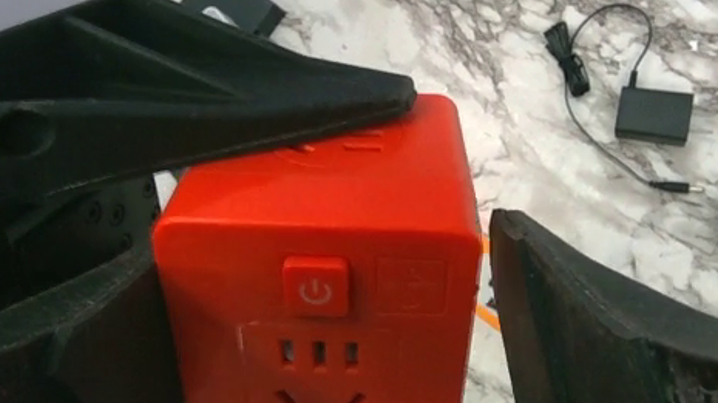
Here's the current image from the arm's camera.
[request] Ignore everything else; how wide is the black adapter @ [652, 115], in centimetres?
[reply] Approx. 4.7 centimetres
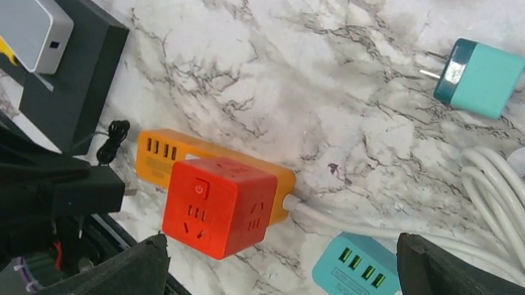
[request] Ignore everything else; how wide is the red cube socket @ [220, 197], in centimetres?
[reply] Approx. 7.9 centimetres
